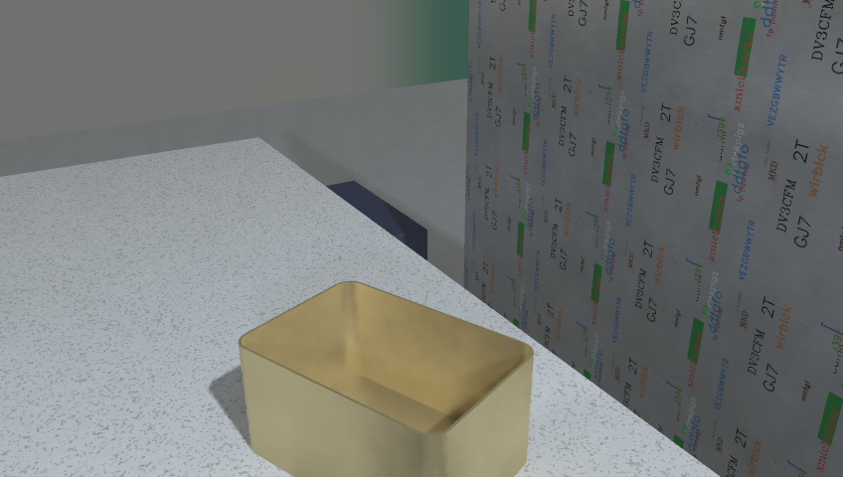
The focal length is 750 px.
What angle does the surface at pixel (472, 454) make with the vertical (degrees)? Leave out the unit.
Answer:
0
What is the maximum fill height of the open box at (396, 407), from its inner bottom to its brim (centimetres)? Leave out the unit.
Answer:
7.2
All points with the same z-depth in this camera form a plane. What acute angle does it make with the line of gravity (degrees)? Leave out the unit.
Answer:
24
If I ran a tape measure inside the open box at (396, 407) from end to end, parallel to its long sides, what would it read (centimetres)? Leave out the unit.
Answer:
14.1
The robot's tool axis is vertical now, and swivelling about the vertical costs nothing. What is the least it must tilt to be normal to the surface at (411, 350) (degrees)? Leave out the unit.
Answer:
90
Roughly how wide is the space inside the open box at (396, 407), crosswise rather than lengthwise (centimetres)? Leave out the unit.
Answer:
9.5
